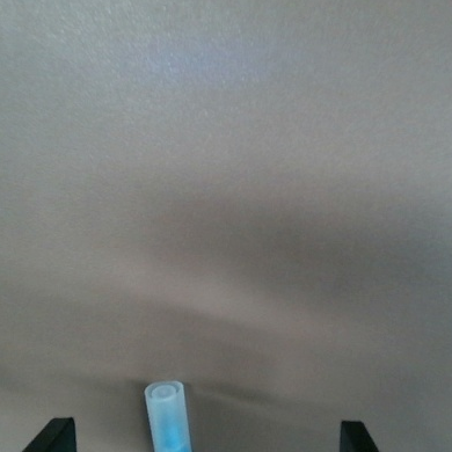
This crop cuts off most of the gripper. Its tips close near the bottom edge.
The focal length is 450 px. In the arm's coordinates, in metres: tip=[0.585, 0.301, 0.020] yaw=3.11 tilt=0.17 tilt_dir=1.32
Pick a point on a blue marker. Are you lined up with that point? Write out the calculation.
Blue marker: pixel (163, 396)
Where the gripper would land: (217, 397)
Offset right in the picture ≈ -0.021 m
Offset up in the picture ≈ 0.003 m
Picture right, in the arm's axes = (cos(yaw), sin(yaw)) = (cos(3.11), sin(3.11)) = (-1.000, 0.032)
Picture up, in the arm's axes = (-sin(yaw), cos(yaw)) = (-0.032, -1.000)
Move = offset right × picture right + offset up × picture up = -0.021 × (-1.000, 0.032) + 0.003 × (-0.032, -1.000) = (0.021, -0.004) m
Goal = tip + move = (0.585, 0.301) + (0.021, -0.004) = (0.606, 0.297) m
Distance to move = √(0.021² + (-0.004)²) = 0.021 m
Lined up (within 0.02 m)? 0.021 ≥ 0.02, so no
